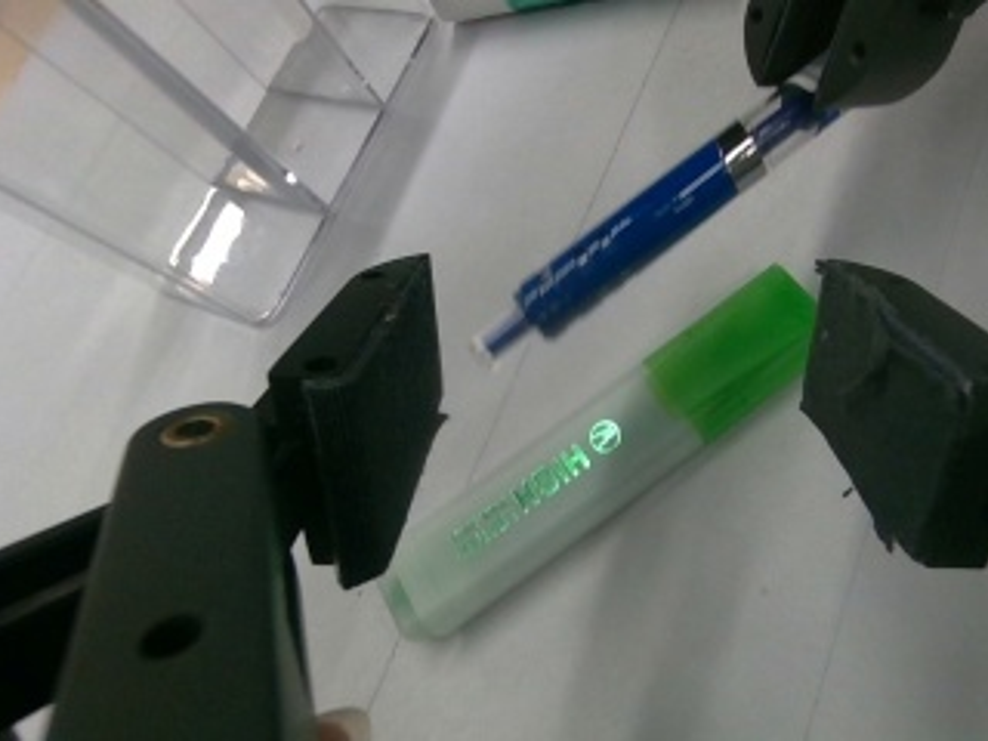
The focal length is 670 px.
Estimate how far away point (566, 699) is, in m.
0.148
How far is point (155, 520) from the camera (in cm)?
6.1
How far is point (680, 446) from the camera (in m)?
0.149
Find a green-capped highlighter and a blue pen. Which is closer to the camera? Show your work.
Green-capped highlighter: pixel (492, 535), depth ≈ 15.1 cm
Blue pen: pixel (724, 168), depth ≈ 11.8 cm
Comparison: 11.8 < 15.1
Closer to the camera: blue pen
